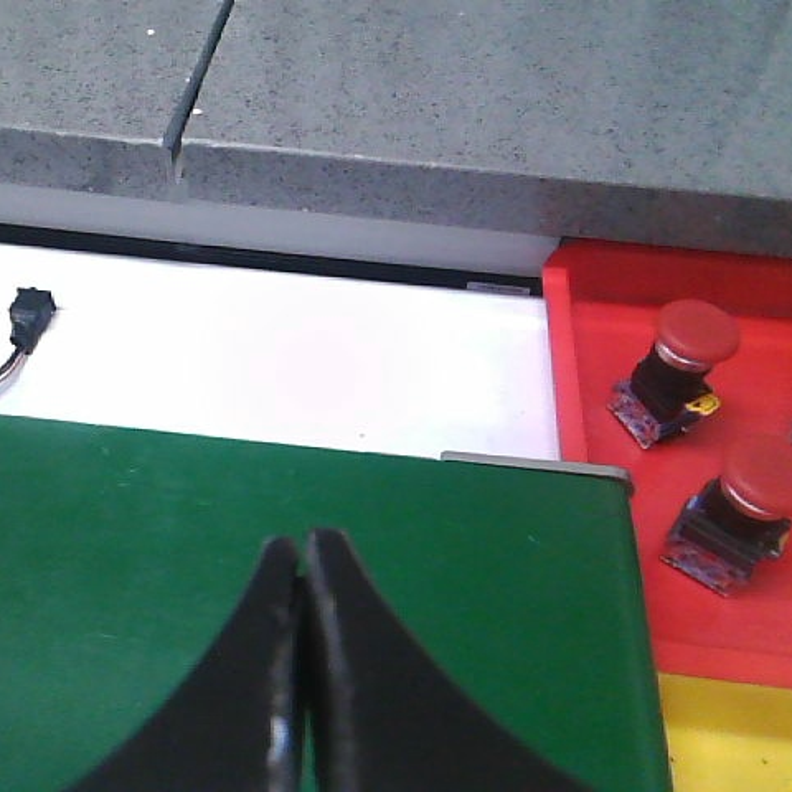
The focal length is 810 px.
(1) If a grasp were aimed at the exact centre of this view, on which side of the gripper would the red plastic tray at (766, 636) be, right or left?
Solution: Right
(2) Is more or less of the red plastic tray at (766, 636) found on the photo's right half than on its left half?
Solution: More
